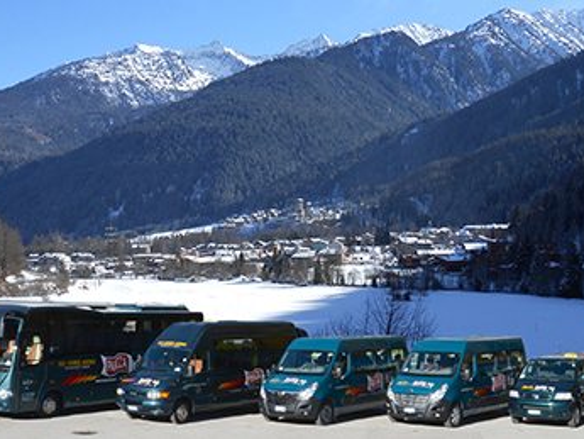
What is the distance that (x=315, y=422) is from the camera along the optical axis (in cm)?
2181

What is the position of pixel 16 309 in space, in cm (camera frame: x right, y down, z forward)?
(-821, 267, 2275)

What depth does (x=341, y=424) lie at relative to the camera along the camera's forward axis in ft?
72.3

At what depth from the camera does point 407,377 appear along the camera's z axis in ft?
73.6

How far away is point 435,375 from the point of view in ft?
72.4

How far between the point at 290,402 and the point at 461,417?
15.8ft

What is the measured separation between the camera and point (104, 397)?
24.2 metres

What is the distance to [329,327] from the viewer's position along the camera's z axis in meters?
75.1

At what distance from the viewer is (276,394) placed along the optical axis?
71.7 ft

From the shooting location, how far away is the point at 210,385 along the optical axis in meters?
22.8

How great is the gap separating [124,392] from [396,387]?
786 cm

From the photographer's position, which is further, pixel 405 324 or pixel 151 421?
pixel 405 324

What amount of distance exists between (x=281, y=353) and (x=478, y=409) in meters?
6.58

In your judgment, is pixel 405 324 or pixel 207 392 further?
pixel 405 324

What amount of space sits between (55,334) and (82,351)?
1.13 meters

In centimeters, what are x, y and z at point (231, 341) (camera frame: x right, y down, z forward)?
(-188, 376, 2375)

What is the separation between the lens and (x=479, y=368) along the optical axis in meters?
22.8

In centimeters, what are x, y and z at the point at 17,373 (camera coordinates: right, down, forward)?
(-790, 444, 2202)

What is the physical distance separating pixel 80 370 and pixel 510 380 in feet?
43.9

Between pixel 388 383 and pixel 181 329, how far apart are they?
666 centimetres
